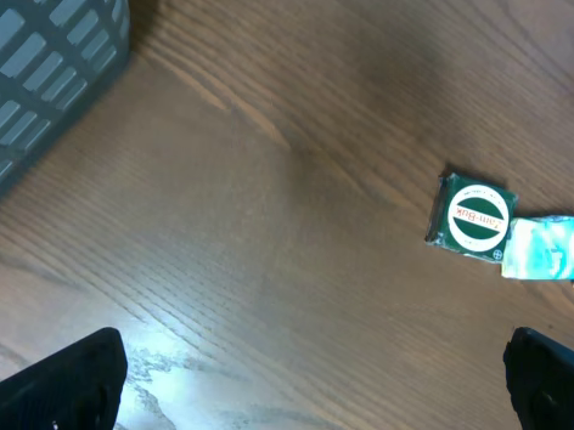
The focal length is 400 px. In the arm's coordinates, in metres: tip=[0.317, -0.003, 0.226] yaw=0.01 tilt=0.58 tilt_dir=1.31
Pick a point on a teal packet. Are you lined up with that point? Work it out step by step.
Teal packet: at (547, 252)
Spot straight below the gripper: (260, 281)
Offset right in the picture: about 0.239 m
Offset up in the picture: about 0.027 m
Picture right, in the arm's axes = (cos(yaw), sin(yaw)) = (cos(0.01), sin(0.01)) = (1.000, 0.010)
Picture up, in the arm's axes = (-sin(yaw), cos(yaw)) = (-0.010, 1.000)
Move = offset right * picture right + offset up * picture up = 0.239 * (1.000, 0.010) + 0.027 * (-0.010, 1.000) = (0.239, 0.029) m
Goal = tip + move = (0.317, -0.003) + (0.239, 0.029) = (0.556, 0.026) m
Length of the move = sqrt(0.239^2 + 0.029^2) = 0.241 m
Lined up (within 0.02 m)? 0.241 >= 0.02, so no
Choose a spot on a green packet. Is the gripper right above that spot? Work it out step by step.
Green packet: at (472, 211)
Spot straight below the gripper: (260, 281)
Offset right in the picture: about 0.175 m
Offset up in the picture: about 0.059 m
Picture right, in the arm's axes = (cos(yaw), sin(yaw)) = (cos(0.01), sin(0.01)) = (1.000, 0.010)
Picture up, in the arm's axes = (-sin(yaw), cos(yaw)) = (-0.010, 1.000)
Move = offset right * picture right + offset up * picture up = 0.175 * (1.000, 0.010) + 0.059 * (-0.010, 1.000) = (0.174, 0.061) m
Goal = tip + move = (0.317, -0.003) + (0.174, 0.061) = (0.491, 0.058) m
Length of the move = sqrt(0.174^2 + 0.061^2) = 0.184 m
Lined up (within 0.02 m)? 0.184 >= 0.02, so no
